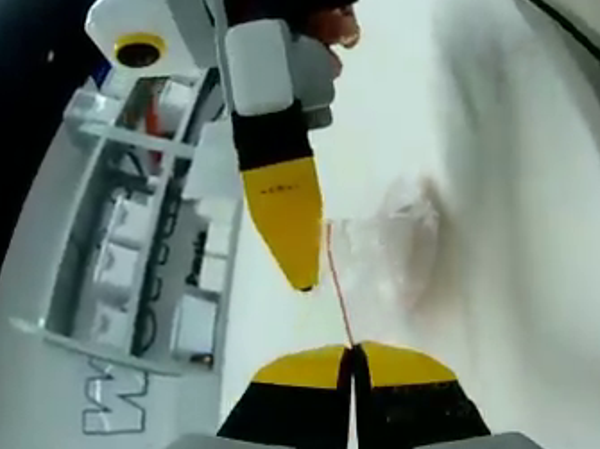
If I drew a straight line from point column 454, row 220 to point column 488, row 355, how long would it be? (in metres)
approximately 0.077 metres
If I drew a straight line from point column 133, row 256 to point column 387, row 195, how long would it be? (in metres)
approximately 2.605 metres
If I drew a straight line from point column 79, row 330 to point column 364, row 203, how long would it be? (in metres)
approximately 3.122 metres
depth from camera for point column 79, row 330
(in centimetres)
approximately 265.3 centimetres
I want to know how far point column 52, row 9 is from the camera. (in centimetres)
approximately 278.3 centimetres
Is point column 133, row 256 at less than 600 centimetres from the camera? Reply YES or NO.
YES
